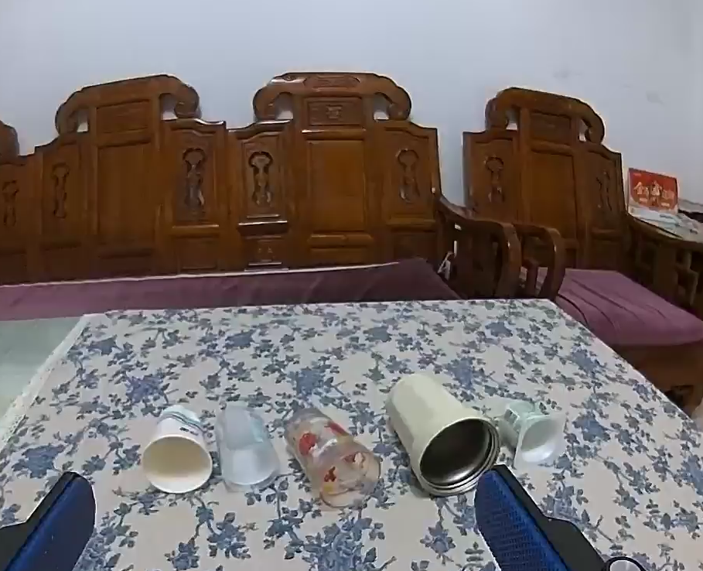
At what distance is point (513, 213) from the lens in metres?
1.648

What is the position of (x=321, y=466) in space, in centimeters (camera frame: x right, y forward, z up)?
(-2.5, 40.8, -16.4)

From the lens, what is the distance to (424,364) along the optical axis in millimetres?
711

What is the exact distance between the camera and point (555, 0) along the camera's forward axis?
151.0cm

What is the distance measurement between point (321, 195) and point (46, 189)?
97.2 centimetres

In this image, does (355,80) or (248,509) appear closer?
(248,509)

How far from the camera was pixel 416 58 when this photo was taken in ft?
5.016

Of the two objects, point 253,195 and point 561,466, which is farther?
point 253,195

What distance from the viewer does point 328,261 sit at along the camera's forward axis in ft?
5.138

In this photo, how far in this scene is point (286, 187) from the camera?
152.8cm

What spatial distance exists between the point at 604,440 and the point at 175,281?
1239 millimetres

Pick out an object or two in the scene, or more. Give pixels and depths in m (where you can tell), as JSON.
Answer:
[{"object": "white paper cup", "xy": [175, 451], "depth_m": 0.422}, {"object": "small clear cup", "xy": [534, 432]}, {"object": "clear plastic cup", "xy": [244, 445]}]

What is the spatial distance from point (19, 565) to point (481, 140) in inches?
68.05

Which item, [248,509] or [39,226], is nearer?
[248,509]

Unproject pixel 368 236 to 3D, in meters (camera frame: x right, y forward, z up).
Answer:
(0.058, 1.574, 0.163)

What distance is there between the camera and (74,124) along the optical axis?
4.578 ft

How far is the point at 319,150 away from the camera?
153.0cm

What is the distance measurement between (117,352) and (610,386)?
799mm
